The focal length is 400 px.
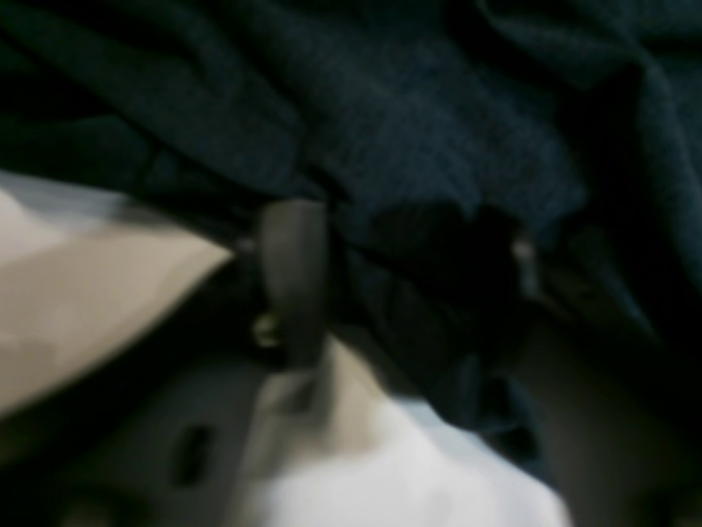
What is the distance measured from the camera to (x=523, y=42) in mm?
102

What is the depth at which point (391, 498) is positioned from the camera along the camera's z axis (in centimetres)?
12.2

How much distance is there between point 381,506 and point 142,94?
0.133 m

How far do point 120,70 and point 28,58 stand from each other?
0.023m

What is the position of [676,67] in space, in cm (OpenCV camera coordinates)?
(9.8, -5.9, 10.9)

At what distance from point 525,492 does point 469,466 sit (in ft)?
0.066

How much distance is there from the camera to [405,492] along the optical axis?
12.2 centimetres

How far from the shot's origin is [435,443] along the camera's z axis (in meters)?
0.123

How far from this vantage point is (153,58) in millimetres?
110

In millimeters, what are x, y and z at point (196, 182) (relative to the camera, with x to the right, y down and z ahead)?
(-39, -21, 109)

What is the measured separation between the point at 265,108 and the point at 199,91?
0.017 meters

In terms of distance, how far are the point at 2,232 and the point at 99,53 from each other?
0.061 metres

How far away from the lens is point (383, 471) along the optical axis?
0.123 m

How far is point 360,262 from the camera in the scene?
106mm

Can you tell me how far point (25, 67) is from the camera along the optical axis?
0.111 m

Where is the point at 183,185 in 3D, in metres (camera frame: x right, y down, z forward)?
(-0.042, -0.020, 0.109)

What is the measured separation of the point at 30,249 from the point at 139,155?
4.8 cm

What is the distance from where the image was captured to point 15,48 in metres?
0.110
